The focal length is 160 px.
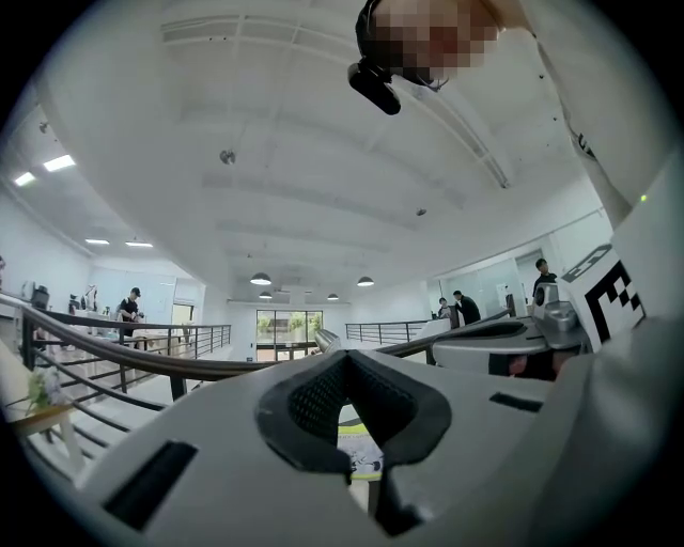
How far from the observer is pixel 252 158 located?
209.5cm

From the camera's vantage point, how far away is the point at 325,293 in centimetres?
691.1

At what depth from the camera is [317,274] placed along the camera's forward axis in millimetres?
6004

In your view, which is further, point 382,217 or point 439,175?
point 382,217

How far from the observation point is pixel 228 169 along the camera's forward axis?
2155 millimetres

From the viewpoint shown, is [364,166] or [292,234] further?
[292,234]

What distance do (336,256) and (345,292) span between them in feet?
7.692

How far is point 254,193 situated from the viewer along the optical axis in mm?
2766

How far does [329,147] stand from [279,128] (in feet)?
2.637

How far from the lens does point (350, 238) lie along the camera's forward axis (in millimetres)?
4530

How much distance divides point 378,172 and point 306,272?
13.751 ft

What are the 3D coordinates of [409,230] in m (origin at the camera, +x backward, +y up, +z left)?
(-4.310, 1.219, -1.905)

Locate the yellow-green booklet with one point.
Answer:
(358, 450)

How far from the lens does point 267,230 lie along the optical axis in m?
3.771

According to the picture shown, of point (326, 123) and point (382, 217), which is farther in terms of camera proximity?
point (382, 217)

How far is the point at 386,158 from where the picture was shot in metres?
2.365

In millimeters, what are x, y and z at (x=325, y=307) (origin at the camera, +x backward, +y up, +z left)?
(-6825, -1469, 742)

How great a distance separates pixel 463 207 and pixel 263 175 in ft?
15.035
